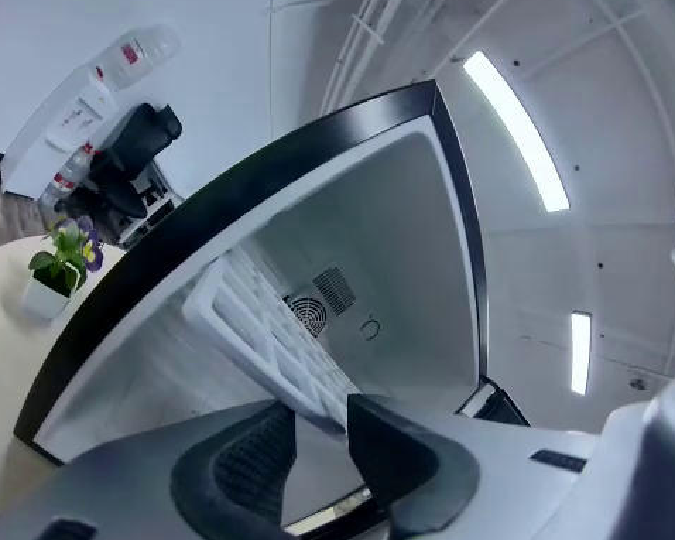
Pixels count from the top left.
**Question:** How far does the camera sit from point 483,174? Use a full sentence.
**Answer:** Point 483,174 has a depth from the camera of 232.9 centimetres.

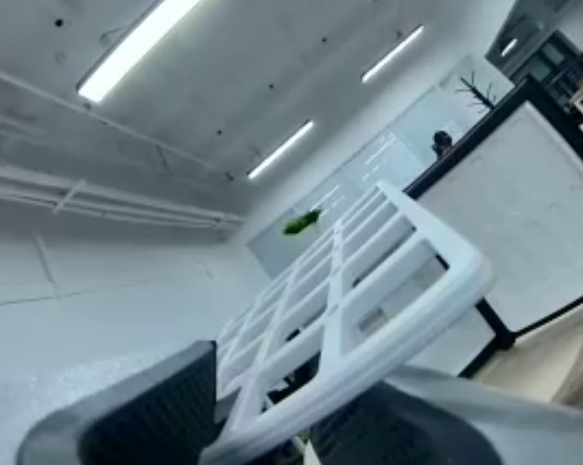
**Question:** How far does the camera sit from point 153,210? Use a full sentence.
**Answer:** Point 153,210 has a depth from the camera of 331.6 centimetres.

